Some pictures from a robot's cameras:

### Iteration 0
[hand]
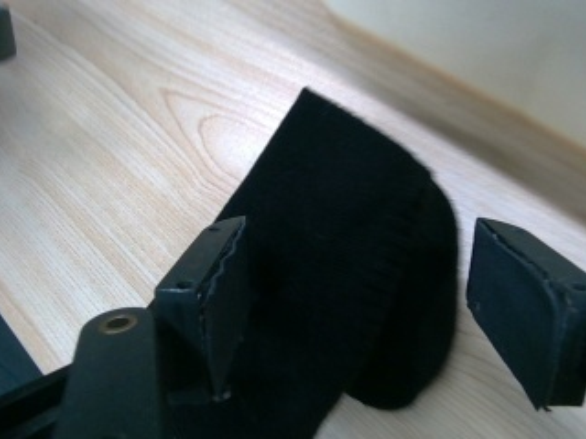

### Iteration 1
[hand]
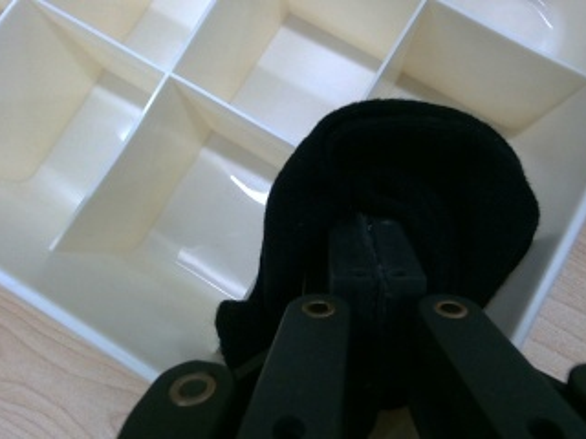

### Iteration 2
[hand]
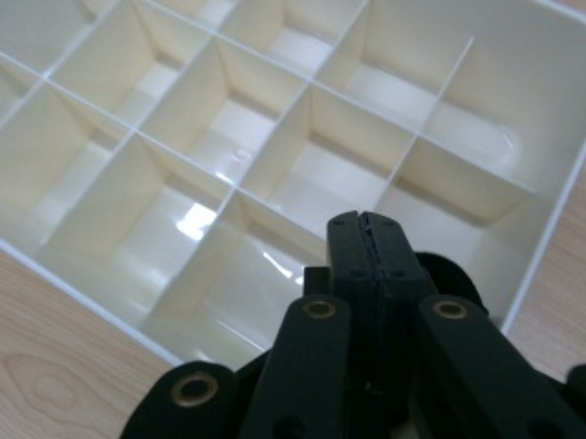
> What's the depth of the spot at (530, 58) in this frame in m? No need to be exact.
0.18 m
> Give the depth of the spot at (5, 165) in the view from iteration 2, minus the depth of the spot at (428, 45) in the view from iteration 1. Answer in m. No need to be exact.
0.07 m
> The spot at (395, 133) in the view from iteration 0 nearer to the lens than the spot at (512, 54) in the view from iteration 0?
no
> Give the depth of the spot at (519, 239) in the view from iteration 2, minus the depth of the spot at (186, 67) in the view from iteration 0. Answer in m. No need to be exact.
-0.04 m
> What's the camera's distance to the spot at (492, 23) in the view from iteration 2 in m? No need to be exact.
0.18 m
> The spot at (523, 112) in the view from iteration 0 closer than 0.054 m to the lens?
no
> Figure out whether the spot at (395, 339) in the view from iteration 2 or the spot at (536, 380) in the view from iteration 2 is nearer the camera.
the spot at (536, 380) in the view from iteration 2
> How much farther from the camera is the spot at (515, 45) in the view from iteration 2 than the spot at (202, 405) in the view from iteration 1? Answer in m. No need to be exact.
0.13 m
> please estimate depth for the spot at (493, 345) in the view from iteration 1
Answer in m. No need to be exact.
0.06 m
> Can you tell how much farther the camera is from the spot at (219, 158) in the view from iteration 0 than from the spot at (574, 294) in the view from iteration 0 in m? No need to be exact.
0.12 m
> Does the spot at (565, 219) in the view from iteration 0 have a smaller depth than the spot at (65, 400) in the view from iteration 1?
yes
